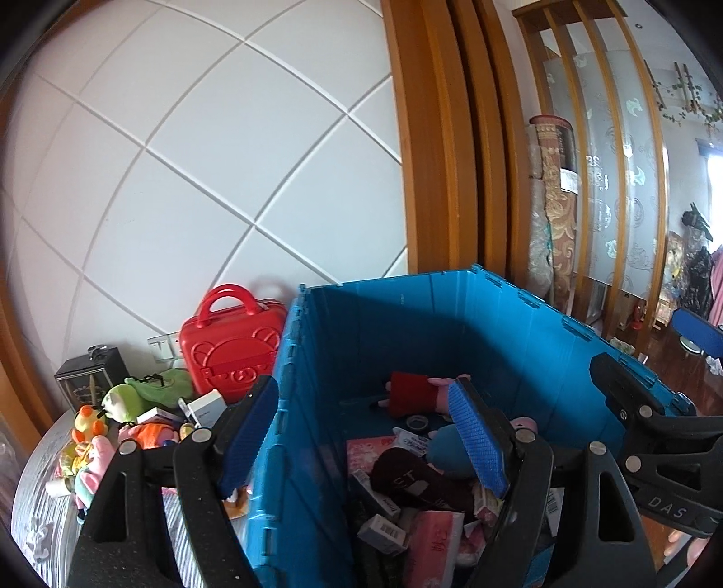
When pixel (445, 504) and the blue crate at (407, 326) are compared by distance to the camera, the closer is pixel (445, 504).
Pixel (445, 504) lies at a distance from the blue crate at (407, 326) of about 399 millimeters.
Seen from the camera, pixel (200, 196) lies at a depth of 604 millimeters.
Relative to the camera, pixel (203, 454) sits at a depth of 65 millimeters.
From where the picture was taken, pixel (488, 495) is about 264 millimeters away.
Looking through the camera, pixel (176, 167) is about 548 millimeters away.
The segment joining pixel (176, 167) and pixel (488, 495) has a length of 933 millimeters.
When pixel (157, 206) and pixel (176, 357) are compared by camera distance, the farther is pixel (176, 357).
